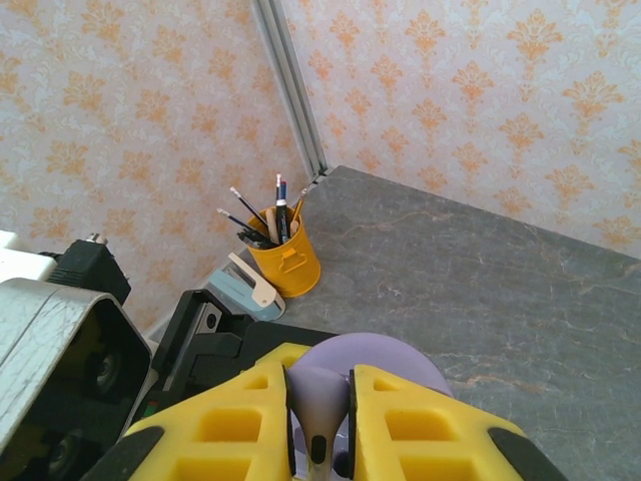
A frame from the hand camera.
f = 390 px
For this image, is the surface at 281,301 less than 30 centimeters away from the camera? No
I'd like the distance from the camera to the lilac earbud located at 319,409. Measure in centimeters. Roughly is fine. 9 centimeters
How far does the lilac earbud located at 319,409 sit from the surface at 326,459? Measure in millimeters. 11 millimeters
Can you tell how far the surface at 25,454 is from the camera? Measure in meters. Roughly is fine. 0.07 meters
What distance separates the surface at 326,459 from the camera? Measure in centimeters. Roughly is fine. 9 centimeters
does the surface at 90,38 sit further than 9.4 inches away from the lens Yes
